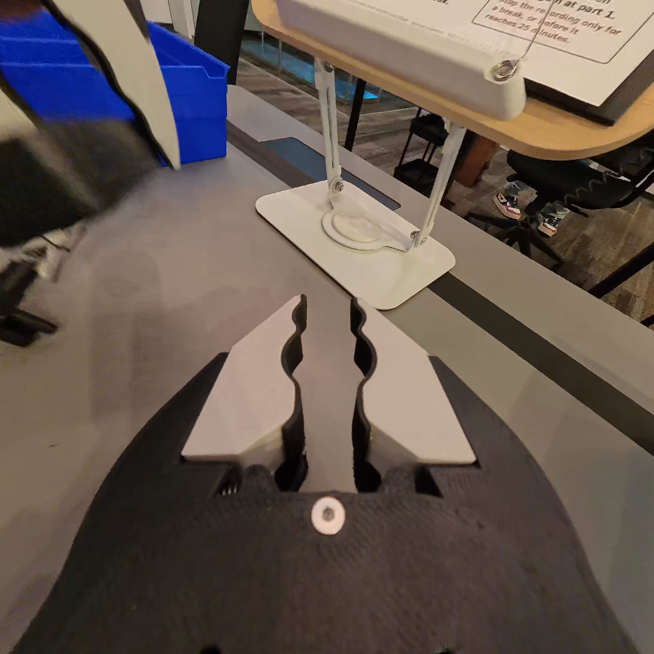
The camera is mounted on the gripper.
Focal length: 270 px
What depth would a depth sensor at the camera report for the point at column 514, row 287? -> Around 0.334 m.
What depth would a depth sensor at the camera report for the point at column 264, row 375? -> Its depth is about 0.085 m.
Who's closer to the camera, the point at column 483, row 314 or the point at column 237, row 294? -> The point at column 237, row 294, by the look of it.
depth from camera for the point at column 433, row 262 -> Around 0.331 m.
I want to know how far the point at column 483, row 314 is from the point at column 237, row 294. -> 0.255 m
